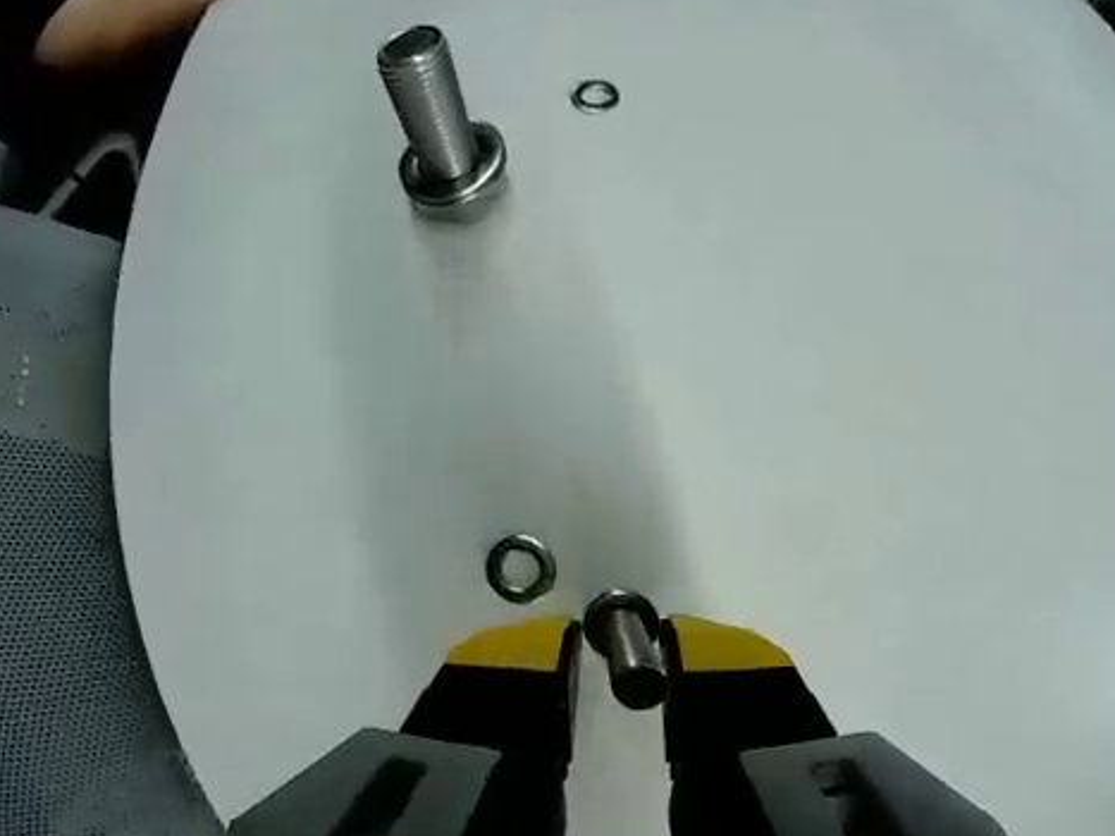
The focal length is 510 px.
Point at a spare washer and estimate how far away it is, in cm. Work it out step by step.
Location: (516, 567)
Edges: (495, 543), (546, 594)
Size in pixels = √((546 − 495)² + (594 − 543)²) = 72 px
Real size ≈ 2.0 cm
Distance from the camera = focal length × real size ÷ size in pixels = 510 × 2.0 ÷ 72 = 14.2 cm
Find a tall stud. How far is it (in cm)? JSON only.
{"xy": [430, 101], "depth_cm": 11.2}
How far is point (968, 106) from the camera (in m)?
0.186
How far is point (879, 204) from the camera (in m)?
0.165
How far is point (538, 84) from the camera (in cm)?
17.8
